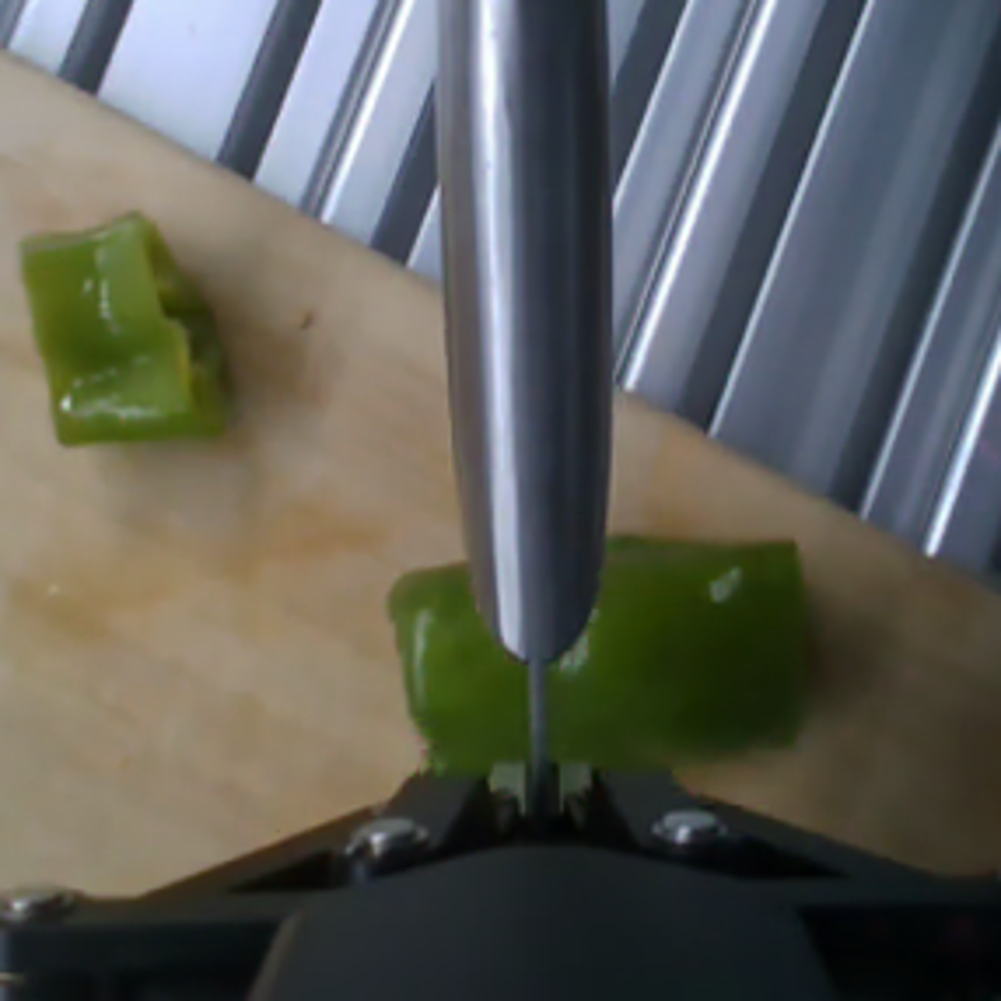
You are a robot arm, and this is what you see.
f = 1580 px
How much jaw opening does the glossy green chili pepper at 120,313 require? Tell me briefly.

My estimate is 1.4 in.

How far back from the lens is the glossy green chili pepper at 120,313? Tell me briefly.

The glossy green chili pepper at 120,313 sits about 12.5 in away.

